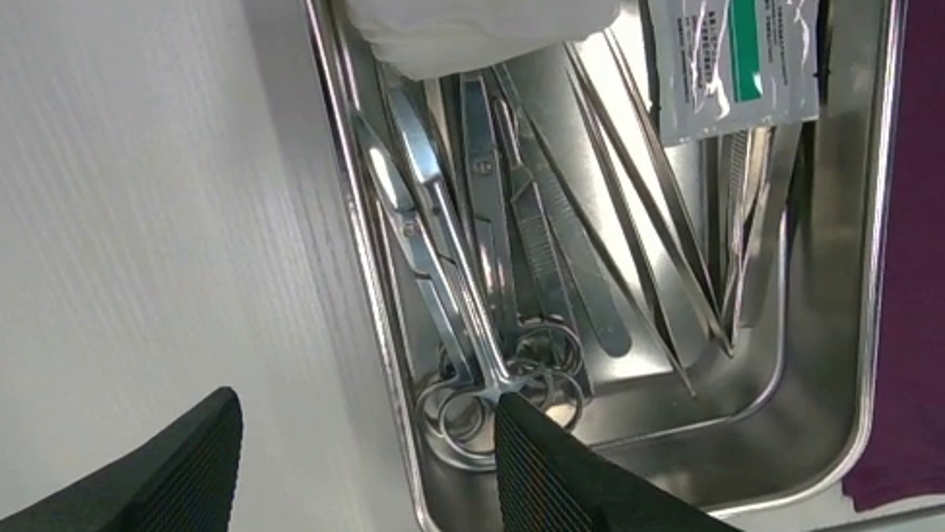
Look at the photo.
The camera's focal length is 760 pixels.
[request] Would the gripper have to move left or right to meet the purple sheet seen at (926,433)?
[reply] right
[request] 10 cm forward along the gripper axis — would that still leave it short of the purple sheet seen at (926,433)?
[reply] no
